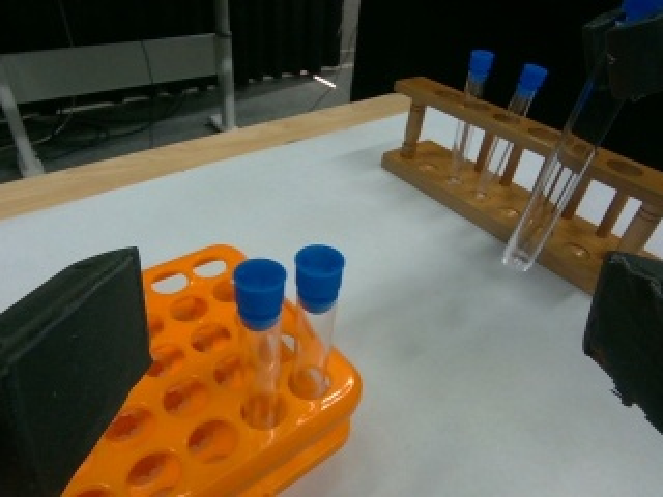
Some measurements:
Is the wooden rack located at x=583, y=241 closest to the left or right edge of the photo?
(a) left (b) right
(b) right
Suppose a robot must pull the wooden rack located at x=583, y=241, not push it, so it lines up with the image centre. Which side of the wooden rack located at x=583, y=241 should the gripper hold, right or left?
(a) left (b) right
(a) left
